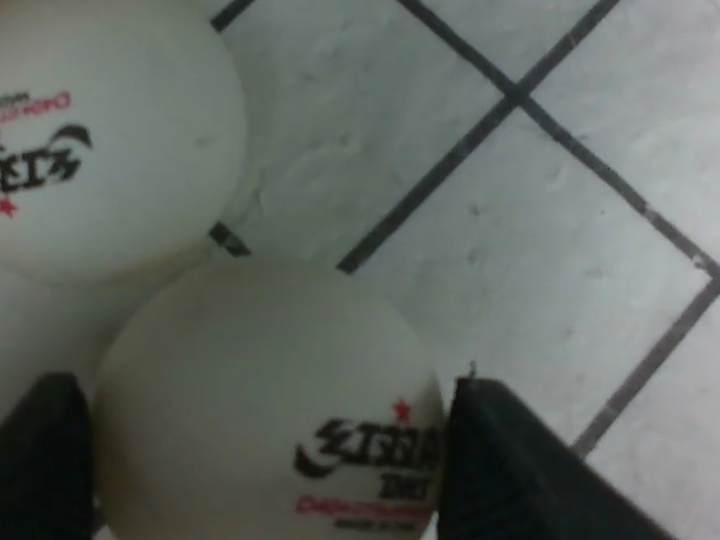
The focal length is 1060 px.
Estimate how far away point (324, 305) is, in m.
0.115
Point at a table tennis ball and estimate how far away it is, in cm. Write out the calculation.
Position in the image: (270, 408)
Endpoints: (94, 432), (440, 432)
Size in pixels = 440 − 94 = 346 px
True size ≈ 3.6 cm
Distance from the camera = focal length × true size ÷ size in pixels = 1060 × 3.6 ÷ 346 = 11.0 cm
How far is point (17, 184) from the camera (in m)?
0.114
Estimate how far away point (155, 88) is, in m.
0.117
